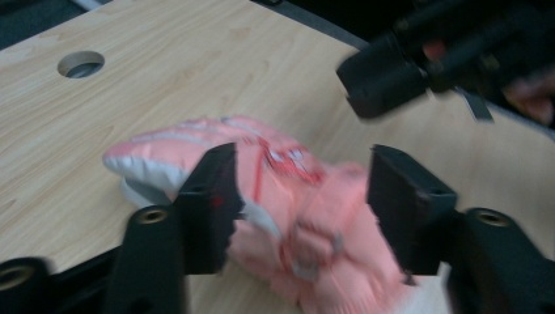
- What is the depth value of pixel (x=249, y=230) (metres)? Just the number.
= 0.162
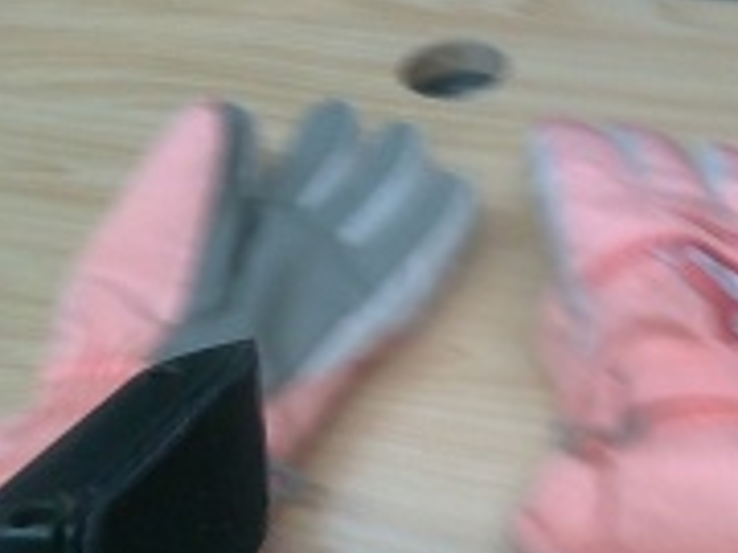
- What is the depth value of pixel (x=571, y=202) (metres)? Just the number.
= 0.265
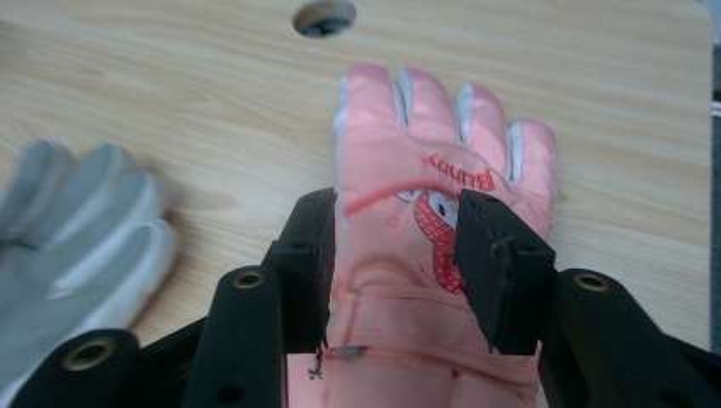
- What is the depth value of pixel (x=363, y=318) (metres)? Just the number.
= 0.122
